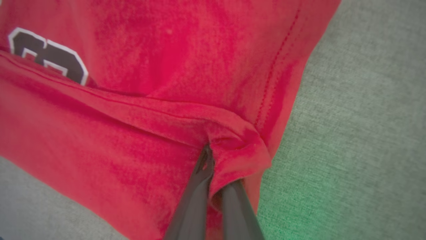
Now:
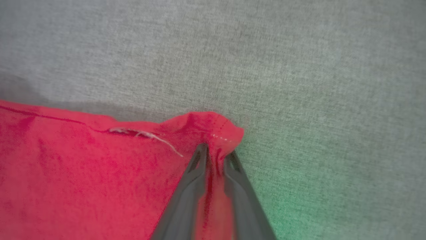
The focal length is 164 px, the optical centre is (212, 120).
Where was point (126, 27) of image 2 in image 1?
out of view
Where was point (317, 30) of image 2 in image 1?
out of view
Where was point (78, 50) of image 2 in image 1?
out of view
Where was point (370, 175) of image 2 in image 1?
out of view
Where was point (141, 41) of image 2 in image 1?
out of view
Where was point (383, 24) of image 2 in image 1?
out of view
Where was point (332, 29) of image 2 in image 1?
out of view
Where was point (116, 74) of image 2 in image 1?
out of view
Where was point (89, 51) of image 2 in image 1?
out of view
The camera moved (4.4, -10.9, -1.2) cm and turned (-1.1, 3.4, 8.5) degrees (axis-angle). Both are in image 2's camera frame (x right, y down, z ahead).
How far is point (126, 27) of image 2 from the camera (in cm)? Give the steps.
In image 1: out of view, so can't triangulate
Depth by eye ≈ 10.7 cm
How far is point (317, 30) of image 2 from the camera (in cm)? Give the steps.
In image 1: out of view, so can't triangulate
Depth by eye ≈ 10.0 cm
